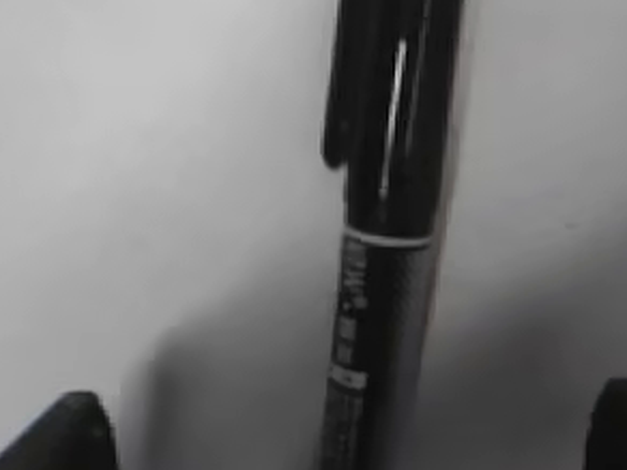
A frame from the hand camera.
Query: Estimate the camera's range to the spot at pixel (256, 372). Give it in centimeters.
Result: 12.7
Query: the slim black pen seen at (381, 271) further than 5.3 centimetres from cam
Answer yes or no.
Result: Yes.
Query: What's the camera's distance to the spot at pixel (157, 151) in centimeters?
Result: 12.3
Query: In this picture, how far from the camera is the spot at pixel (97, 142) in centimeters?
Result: 12.4
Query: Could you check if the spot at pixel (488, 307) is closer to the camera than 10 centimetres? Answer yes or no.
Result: No.
